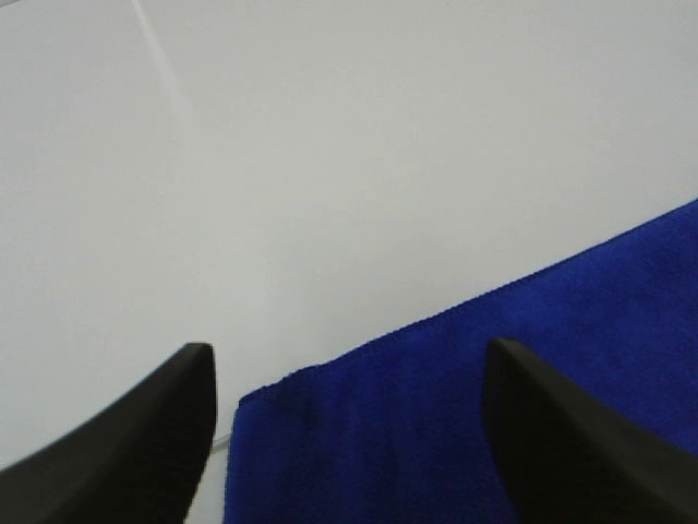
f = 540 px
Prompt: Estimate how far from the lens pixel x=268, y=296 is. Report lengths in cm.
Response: Close to 24.3 centimeters.

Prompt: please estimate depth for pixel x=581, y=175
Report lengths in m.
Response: Pixel x=581, y=175 sits about 0.256 meters away.

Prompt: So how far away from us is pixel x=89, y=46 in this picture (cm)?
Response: Depth: 48.6 centimeters.

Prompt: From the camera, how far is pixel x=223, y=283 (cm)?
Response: 25.4 centimeters from the camera.

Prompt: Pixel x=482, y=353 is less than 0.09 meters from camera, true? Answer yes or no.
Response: no

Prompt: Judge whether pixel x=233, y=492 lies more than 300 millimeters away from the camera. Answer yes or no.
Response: no

